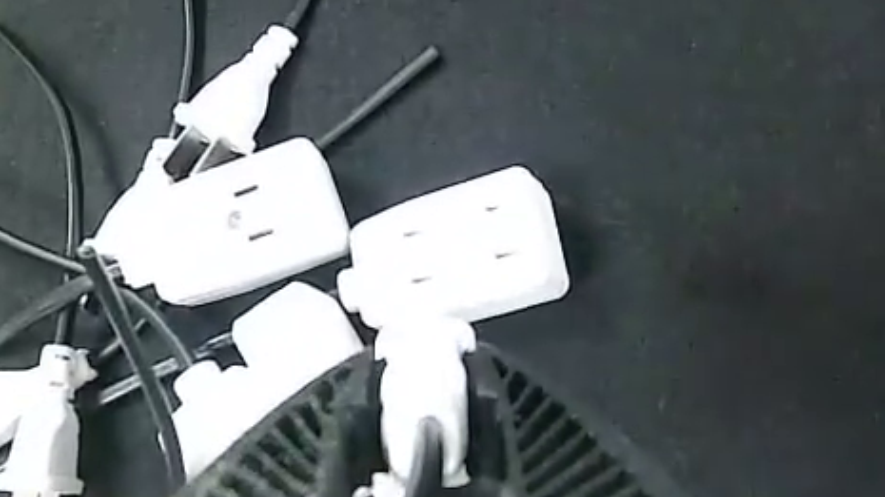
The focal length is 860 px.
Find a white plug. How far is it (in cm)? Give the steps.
Position in the image: (469, 250)
Endpoints: (340, 287), (556, 227)
Span in pixels = sqrt((556 - 340)**2 + (287 - 227)**2) = 224 px
True span ~ 5.3 cm
Distance from the camera = focal length * true span / span in pixels = 860 * 5.3 / 224 = 20.3 cm
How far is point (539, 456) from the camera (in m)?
0.11
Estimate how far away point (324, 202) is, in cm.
21.3
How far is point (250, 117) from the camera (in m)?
0.24
